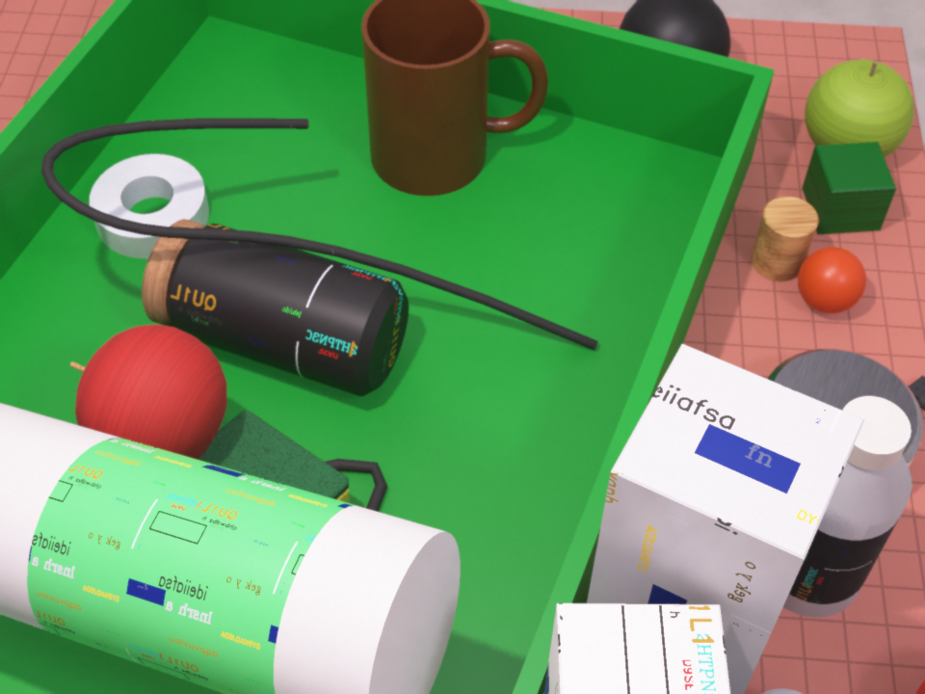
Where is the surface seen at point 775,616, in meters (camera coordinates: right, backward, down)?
(0.114, -0.483, 0.098)

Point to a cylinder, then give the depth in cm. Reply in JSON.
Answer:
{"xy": [783, 238], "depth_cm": 76.7}

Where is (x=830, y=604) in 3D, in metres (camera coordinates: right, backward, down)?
(0.181, -0.655, 0.127)

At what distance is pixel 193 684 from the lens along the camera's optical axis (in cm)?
64.0

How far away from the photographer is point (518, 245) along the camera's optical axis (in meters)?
0.809

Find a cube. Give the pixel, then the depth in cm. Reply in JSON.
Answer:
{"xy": [849, 187], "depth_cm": 78.9}

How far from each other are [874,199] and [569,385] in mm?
222

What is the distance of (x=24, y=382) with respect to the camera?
0.746 metres

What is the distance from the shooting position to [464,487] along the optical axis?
707 mm

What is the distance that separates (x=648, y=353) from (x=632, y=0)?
1446mm

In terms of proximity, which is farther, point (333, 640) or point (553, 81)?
point (553, 81)

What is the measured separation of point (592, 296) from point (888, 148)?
214mm

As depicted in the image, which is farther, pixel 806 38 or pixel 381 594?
pixel 806 38

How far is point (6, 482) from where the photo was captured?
0.550 m

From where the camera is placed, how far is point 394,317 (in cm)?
71.8

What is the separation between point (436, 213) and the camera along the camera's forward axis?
0.824 meters

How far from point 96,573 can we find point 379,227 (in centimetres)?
34.5

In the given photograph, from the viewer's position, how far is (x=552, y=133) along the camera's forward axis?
0.867 m

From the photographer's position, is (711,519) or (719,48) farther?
(719,48)
